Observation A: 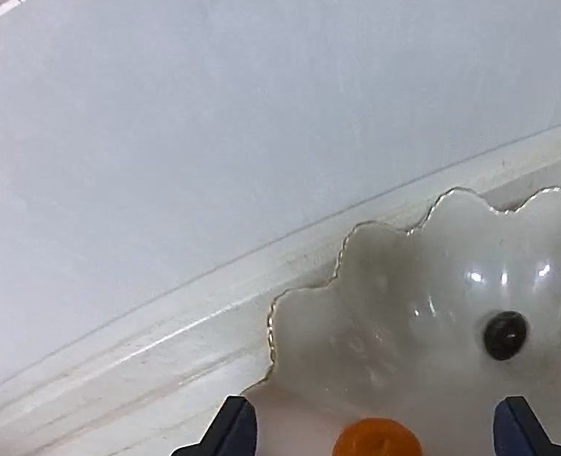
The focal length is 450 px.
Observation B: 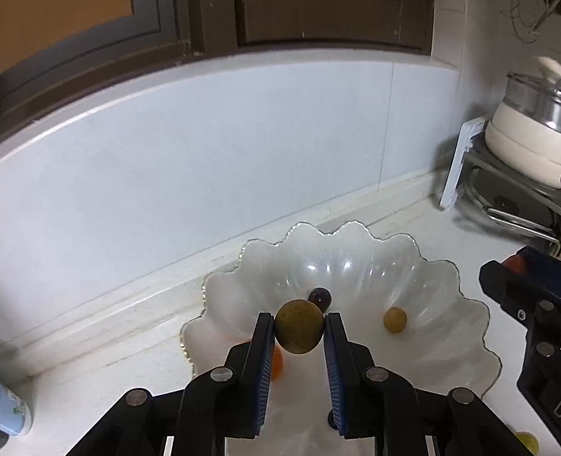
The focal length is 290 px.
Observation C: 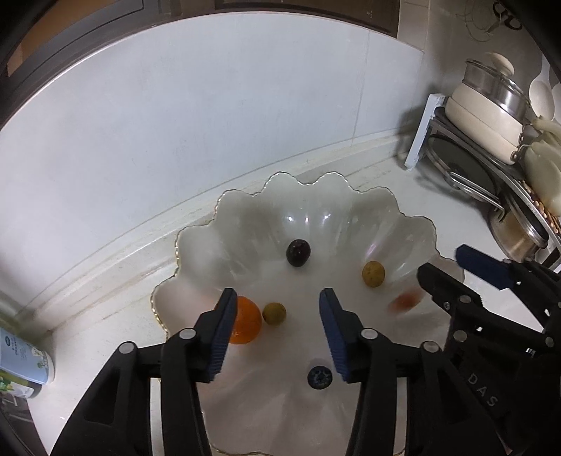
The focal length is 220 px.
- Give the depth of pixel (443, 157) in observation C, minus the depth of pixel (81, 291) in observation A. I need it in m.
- 0.114 metres
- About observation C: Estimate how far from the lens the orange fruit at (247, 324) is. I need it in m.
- Around 0.174 metres
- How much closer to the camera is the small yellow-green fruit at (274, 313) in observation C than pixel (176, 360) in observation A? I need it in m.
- 0.096 metres
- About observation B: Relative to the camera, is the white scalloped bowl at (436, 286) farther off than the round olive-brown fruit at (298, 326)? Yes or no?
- Yes
